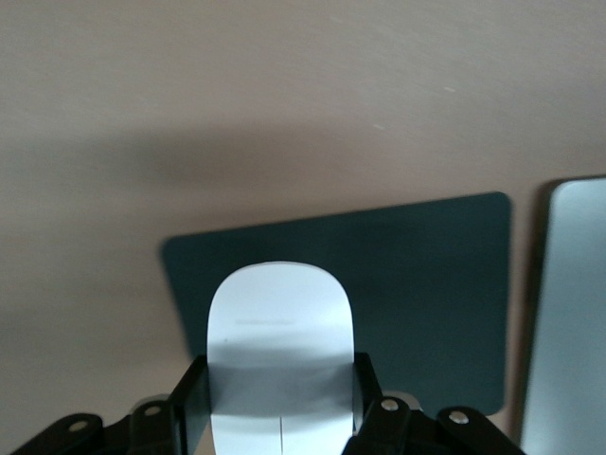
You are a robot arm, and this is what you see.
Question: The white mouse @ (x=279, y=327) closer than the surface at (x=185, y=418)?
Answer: No

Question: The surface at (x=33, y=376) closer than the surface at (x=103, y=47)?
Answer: No

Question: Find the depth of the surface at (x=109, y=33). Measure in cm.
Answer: 18.3 centimetres

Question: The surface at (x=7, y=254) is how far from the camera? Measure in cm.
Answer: 22.2 centimetres

